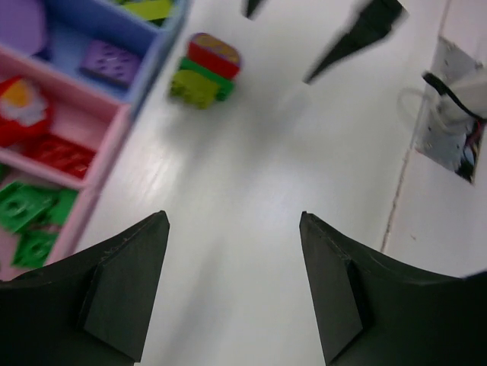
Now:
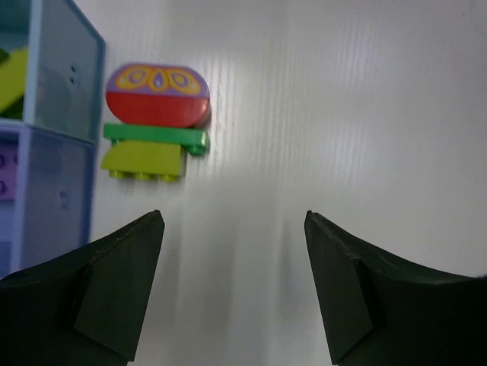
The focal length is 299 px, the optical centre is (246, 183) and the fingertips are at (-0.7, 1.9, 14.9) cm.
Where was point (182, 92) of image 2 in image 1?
[228, 59]
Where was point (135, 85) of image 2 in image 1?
[204, 44]
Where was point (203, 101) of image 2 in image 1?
[237, 68]
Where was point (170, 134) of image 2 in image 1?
[216, 77]
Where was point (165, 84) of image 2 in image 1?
[220, 51]
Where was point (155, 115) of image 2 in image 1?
[210, 64]
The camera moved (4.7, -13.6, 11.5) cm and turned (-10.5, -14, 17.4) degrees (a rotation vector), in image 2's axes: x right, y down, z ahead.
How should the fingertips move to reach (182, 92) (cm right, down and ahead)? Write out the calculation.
In image 1: (228, 59)
Lens distortion: small
Corrected for the turn = (228, 59) rotated by (10.5, 14, -17.4) degrees = (253, -10)
Shift in y = -10 - 92 = -102 px
Pixels from centre = -10 - 183 = -193 px
Depth = (focal length * move down - pixels from centre * move ahead) / shift = (299 * (-13.6) - (-193) * 11.5) / (-102) = (-4066.4 - (-2219.5)) / (-102) = -1846.9 / (-102) = 18.1 cm
Right of the camera = (x - centre x) * depth / focal length = (182 - 246) * 18.1 / 299 = -3.9 cm
Down from the camera = (y - centre y) * depth / focal length = (92 - 183) * 18.1 / 299 = -5.5 cm
From the fingertips = (right, down, depth) - fingertips = (-3.9, -5.5, 18.1) - (-0.7, 1.9, 14.9) = (-3.2, -7.4, 3.2) cm
Between the fingers? no
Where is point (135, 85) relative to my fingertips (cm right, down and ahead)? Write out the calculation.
In image 1: (204, 44)
Lens distortion: small
Corrected for the turn = (204, 44) rotated by (10.5, 14, -17.4) degrees = (224, -15)
Shift in y = -15 - 85 = -100 px
Pixels from centre = -15 - 183 = -198 px
Depth = (focal length * move down - pixels from centre * move ahead) / shift = (299 * (-13.6) - (-198) * 11.5) / (-100) = (-4066.4 - (-2277)) / (-100) = -1789.4 / (-100) = 17.9 cm
Right of the camera = (x - centre x) * depth / focal length = (135 - 246) * 17.9 / 299 = -6.6 cm
Down from the camera = (y - centre y) * depth / focal length = (85 - 183) * 17.9 / 299 = -5.9 cm
From the fingertips = (right, down, depth) - fingertips = (-6.6, -5.9, 17.9) - (-0.7, 1.9, 14.9) = (-5.9, -7.8, 3.0) cm
Between the fingers? no
